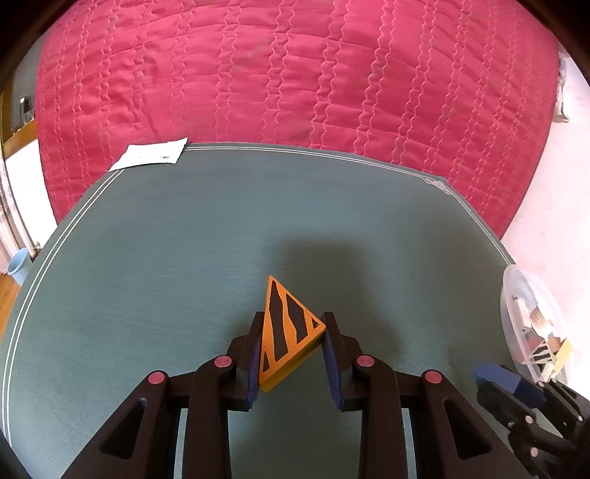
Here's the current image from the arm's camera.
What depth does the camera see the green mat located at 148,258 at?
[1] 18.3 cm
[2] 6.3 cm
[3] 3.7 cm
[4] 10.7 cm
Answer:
1
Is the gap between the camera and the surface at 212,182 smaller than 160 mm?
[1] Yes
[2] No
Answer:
2
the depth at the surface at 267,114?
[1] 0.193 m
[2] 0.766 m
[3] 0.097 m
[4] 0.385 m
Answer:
4
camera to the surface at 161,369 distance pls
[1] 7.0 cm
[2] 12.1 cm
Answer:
2
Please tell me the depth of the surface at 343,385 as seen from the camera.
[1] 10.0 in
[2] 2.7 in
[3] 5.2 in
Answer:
2
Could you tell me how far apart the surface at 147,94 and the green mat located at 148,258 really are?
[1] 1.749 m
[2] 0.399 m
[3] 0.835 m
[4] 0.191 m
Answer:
2
